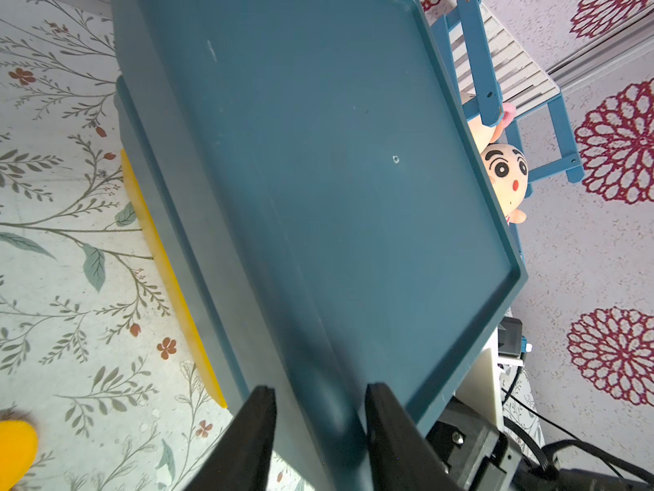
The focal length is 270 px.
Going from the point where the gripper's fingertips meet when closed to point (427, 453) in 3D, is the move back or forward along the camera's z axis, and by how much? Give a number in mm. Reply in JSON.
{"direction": "back", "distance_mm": 29}

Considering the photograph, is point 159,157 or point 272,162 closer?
point 272,162

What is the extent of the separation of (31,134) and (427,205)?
326 millimetres

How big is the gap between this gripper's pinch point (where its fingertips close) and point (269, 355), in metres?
0.024

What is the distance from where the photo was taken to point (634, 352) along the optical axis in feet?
1.748

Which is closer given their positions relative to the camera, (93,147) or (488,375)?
(488,375)

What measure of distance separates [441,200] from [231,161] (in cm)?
12.4

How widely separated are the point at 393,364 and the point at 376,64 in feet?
0.494

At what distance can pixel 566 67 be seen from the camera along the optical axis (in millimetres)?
576

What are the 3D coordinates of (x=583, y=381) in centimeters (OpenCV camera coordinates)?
(55.5, 27.5, 59.4)

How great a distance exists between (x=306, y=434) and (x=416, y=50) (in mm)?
218

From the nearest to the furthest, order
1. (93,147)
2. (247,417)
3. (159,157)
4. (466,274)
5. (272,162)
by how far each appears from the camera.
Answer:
(247,417)
(272,162)
(159,157)
(466,274)
(93,147)

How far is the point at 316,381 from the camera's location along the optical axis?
89 mm

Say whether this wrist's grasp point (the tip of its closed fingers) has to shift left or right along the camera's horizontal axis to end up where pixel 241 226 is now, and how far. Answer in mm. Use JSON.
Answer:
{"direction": "left", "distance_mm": 28}

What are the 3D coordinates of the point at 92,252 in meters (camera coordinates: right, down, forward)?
(-0.205, 0.006, 0.240)

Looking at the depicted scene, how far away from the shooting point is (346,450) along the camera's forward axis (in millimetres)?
90

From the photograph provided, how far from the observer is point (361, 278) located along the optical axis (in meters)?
0.116

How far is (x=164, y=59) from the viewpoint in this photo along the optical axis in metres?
0.092

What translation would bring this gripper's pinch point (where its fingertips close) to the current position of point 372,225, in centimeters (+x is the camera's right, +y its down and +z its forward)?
(2.1, -5.8, 3.2)

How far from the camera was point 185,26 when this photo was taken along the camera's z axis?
0.302 feet

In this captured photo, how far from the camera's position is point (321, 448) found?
3.52 inches

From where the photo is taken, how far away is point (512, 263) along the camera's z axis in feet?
0.643

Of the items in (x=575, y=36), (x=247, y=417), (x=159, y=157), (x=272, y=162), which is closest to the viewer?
(x=247, y=417)

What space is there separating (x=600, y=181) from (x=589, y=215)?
0.065m

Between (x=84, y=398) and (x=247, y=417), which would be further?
(x=84, y=398)

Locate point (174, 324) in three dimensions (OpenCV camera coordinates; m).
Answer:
(-0.145, 0.070, 0.263)

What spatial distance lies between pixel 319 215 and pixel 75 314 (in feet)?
0.791
